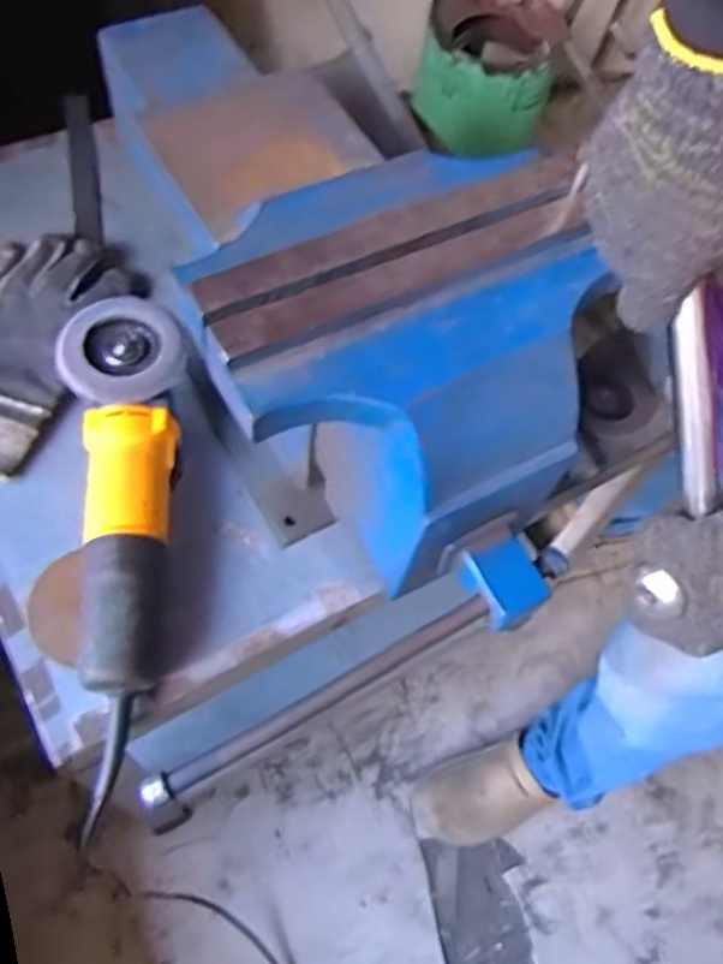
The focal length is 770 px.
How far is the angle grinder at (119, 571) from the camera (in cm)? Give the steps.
Edges: (95, 301), (92, 837)
Actual size: about 39.4 cm
Size in pixels = sqrt((95 - 92)^2 + (837 - 301)^2) = 536 px
Depth = focal length * actual size / size in pixels = 770 * 39.4 / 536 = 56.6 cm
